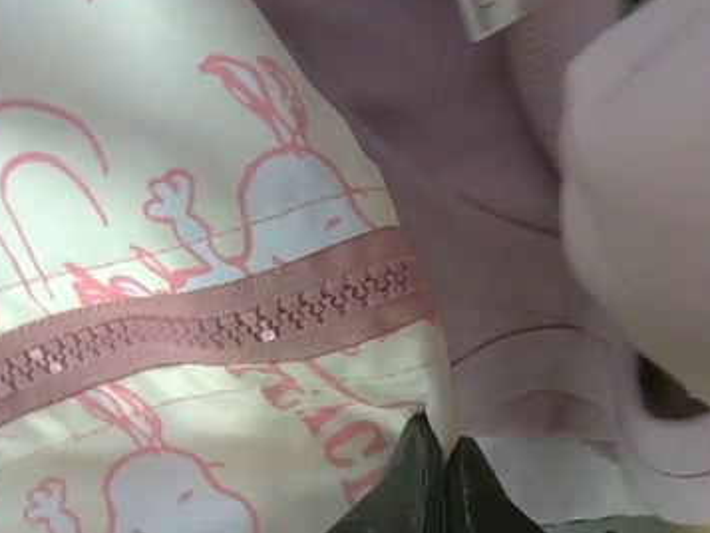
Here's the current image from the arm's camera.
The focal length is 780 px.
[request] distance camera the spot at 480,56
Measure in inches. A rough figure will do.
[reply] 8
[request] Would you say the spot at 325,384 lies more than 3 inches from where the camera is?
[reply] Yes
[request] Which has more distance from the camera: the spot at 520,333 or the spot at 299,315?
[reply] spot at 520,333
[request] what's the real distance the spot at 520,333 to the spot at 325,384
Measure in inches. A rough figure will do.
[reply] 3
